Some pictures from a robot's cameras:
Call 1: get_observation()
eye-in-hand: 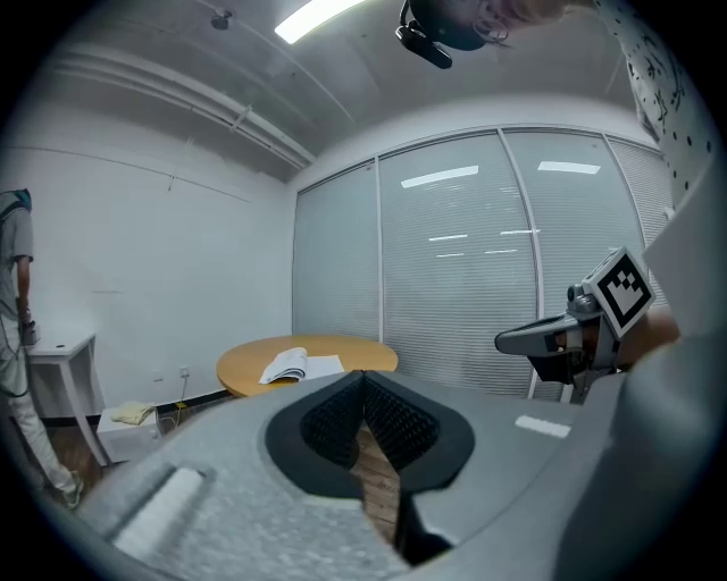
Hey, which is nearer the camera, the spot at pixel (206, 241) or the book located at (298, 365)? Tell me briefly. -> The nearer one is the book located at (298, 365).
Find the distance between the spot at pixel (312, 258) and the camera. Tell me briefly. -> The depth is 1.77 metres.
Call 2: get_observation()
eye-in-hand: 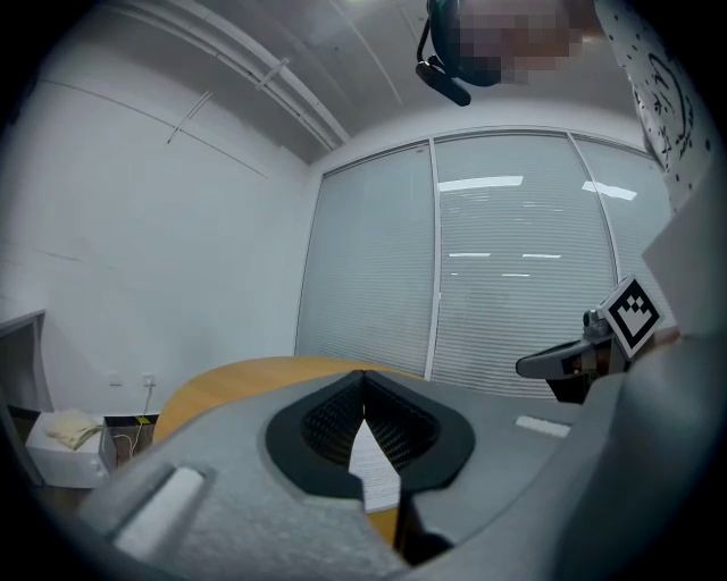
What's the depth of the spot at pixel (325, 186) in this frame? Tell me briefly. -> 1.60 metres from the camera.
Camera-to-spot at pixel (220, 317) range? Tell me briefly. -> The camera is 1.08 metres from the spot at pixel (220, 317).
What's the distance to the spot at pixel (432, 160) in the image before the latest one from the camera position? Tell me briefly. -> It's 1.18 metres away.
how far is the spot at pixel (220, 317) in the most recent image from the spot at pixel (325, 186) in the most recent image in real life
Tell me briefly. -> Close to 1.54 metres.
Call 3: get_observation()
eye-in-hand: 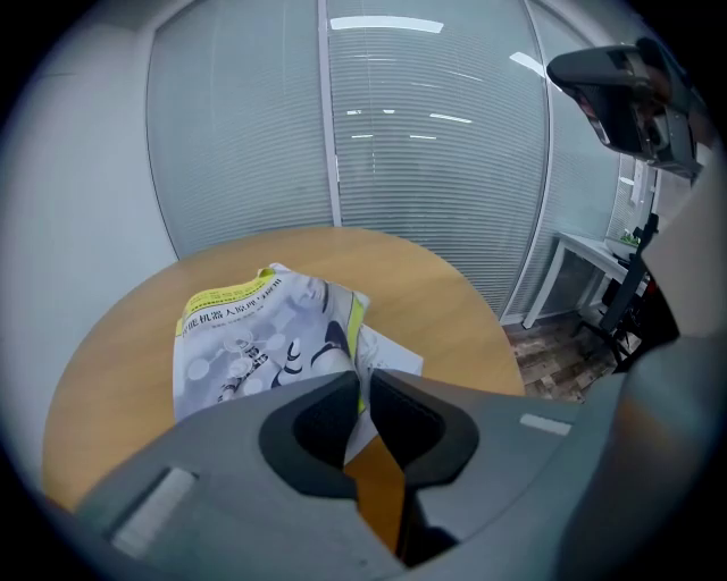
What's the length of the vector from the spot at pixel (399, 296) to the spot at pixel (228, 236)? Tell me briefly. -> Estimated: 0.95 metres.
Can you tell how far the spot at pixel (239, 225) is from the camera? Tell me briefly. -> That's 0.72 metres.
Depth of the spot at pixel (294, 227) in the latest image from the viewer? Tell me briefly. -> Around 0.74 metres.
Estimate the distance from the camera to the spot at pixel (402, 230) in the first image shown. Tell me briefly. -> I'd say 1.29 metres.
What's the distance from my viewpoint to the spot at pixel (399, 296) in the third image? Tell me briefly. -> It's 0.24 metres away.
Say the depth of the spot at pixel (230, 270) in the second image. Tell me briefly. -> Maybe 1.15 metres.
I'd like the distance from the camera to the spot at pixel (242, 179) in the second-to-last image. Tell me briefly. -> That's 1.18 metres.
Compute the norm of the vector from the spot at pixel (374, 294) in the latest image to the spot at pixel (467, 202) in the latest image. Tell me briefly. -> Roughly 0.75 metres in a straight line.
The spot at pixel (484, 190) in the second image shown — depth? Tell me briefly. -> Around 0.84 metres.
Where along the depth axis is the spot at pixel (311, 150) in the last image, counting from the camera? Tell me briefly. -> About 0.57 metres from the camera.
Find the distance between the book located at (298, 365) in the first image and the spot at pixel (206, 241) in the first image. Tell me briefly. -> Around 1.65 metres, point to point.
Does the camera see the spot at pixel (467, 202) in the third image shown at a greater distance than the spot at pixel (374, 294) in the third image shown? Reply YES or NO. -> YES
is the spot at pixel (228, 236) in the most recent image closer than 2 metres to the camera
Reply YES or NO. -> YES
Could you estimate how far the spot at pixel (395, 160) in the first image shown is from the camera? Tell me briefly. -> Close to 1.35 metres.
